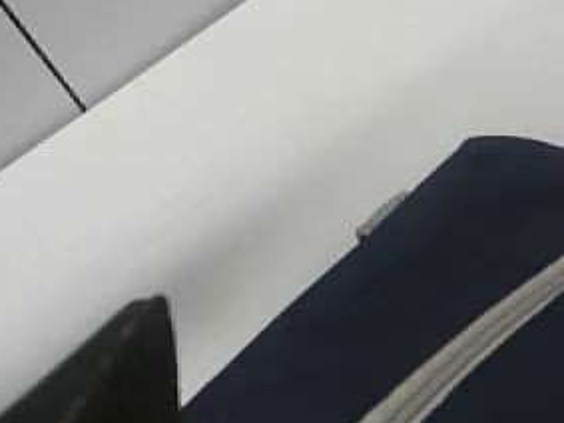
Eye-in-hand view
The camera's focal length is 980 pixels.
Q1. Find the depth of pixel (140, 230). Give it in inches.
A1. 27.0 in

Q2. Which is farther from the spot the photo was taken from, pixel (82, 216) or pixel (283, 276)?
A2. Pixel (82, 216)

Q3. I'd like the distance from the camera to pixel (98, 366). Give it in inches.
A3. 4.0 in

